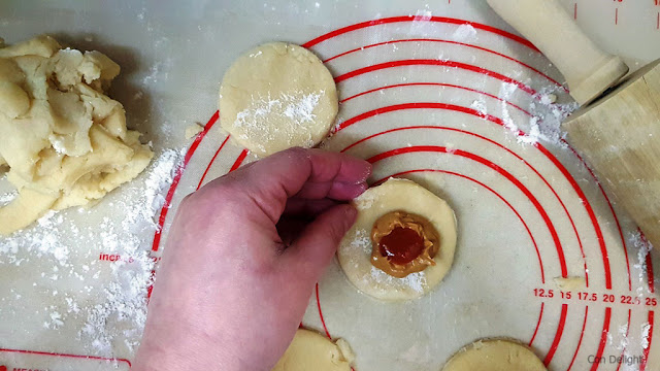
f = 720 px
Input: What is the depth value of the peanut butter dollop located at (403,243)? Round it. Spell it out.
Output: forty centimetres
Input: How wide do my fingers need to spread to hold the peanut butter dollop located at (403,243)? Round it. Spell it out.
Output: four centimetres
